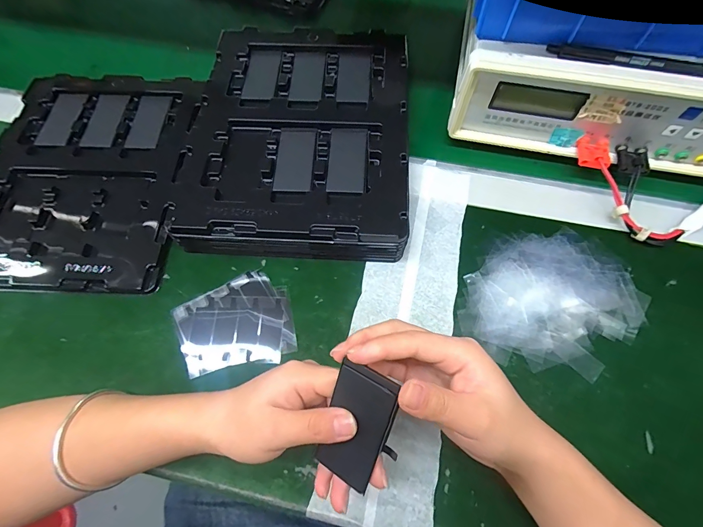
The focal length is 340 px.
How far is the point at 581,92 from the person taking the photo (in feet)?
1.02

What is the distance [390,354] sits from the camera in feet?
0.64

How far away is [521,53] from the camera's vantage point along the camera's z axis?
0.31 meters

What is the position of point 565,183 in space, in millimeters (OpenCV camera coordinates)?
(235, -88, 376)

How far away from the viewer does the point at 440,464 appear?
269mm

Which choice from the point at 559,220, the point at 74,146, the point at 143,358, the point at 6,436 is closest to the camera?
the point at 6,436

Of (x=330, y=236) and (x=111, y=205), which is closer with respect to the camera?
(x=330, y=236)

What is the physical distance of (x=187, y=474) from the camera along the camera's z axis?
26.9 centimetres

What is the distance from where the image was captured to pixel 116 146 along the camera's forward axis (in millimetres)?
392

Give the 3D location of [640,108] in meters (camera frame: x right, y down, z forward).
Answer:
(0.261, -0.140, 0.308)

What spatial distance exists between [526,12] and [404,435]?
0.36 m

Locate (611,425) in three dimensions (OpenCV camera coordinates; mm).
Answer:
(214, 133, 280)

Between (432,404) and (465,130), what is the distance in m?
0.30

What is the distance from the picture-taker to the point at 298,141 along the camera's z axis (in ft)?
1.13

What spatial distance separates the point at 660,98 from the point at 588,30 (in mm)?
87

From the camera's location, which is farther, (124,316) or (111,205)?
(111,205)

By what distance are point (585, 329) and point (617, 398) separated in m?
0.06

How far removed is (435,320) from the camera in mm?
314

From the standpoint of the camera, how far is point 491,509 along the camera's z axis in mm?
258

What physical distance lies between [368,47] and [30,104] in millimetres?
417

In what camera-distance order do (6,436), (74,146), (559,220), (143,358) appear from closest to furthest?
(6,436) < (143,358) < (559,220) < (74,146)

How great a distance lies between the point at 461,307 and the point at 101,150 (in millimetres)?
435

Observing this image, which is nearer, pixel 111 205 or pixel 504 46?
pixel 504 46
